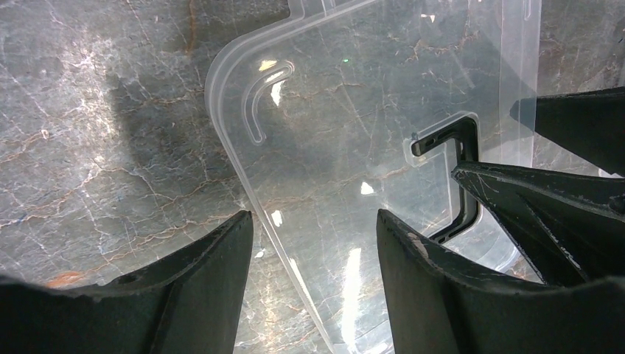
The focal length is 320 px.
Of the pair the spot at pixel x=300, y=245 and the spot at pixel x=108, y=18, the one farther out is the spot at pixel x=300, y=245.
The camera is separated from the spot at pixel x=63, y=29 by 106 mm.
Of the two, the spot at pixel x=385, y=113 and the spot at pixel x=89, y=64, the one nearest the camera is the spot at pixel x=89, y=64.
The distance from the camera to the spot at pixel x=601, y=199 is 119 mm.
